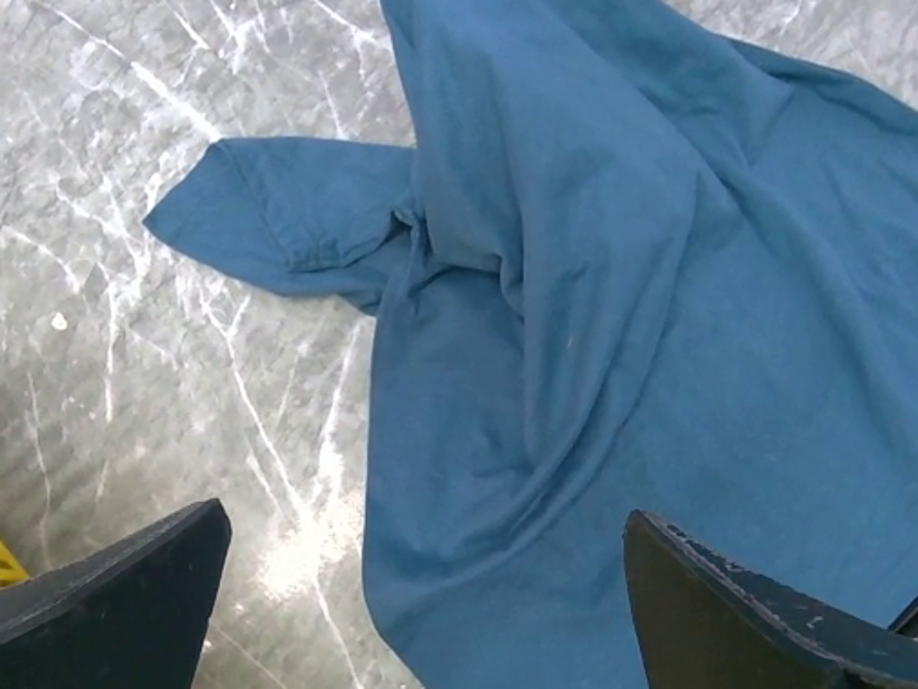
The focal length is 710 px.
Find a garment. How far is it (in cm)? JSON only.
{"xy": [673, 269], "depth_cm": 36.7}
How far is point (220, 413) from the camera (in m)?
0.411
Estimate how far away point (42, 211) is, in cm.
42.8
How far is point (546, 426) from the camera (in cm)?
37.2
